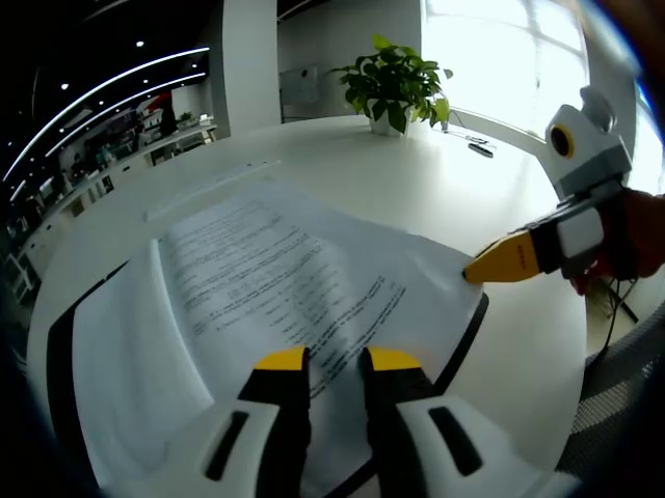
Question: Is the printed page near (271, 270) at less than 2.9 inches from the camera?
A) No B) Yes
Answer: A) No

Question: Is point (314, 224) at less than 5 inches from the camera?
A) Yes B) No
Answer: B) No

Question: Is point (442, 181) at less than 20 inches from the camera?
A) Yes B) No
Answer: A) Yes

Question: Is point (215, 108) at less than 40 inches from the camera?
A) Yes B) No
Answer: B) No

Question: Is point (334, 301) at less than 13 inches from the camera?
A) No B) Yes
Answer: B) Yes

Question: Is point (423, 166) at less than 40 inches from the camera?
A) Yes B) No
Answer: A) Yes

